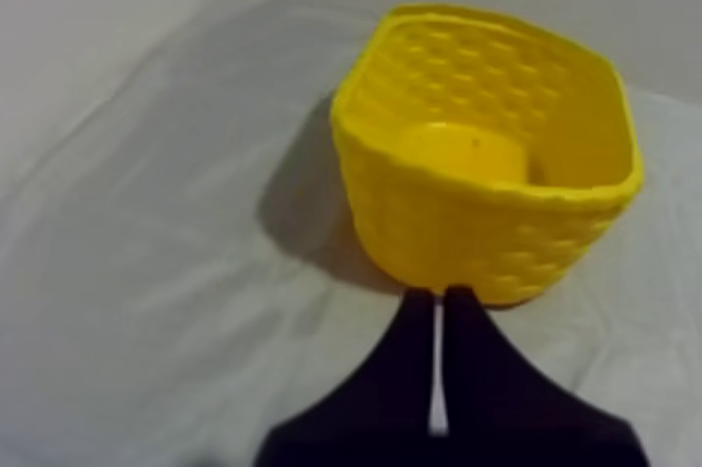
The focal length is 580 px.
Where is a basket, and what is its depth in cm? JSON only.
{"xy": [484, 131], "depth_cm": 52.8}
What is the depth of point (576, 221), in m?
0.317
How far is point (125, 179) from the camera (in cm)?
41.3
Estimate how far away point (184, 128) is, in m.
0.474
